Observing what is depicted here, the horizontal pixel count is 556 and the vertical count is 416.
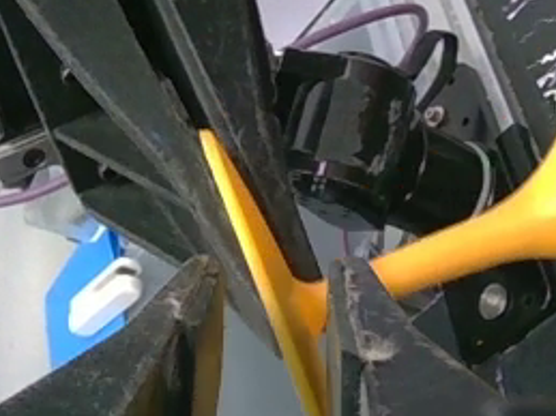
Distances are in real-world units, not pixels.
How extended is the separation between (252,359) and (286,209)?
1.789 feet

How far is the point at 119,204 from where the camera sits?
23.0cm

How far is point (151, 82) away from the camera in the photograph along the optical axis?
19.0cm

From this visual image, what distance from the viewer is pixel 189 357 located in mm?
119

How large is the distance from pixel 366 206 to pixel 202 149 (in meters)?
0.296

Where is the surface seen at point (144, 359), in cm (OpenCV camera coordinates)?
(-1.4, 1.6, 9.9)

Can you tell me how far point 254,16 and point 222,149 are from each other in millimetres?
31

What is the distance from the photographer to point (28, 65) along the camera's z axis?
211 mm

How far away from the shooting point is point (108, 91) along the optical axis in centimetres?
18.8

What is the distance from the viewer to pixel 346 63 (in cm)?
47.5

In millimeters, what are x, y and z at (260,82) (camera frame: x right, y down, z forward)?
(-3, -27, 195)

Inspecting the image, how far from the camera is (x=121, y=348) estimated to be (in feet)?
0.336

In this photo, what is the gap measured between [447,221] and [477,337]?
0.217 feet

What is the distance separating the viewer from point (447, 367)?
0.095 metres

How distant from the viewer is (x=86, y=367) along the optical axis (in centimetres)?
9.7

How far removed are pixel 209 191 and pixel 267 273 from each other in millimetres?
23

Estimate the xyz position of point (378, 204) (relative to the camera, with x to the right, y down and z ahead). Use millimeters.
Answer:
(52, -2, 478)
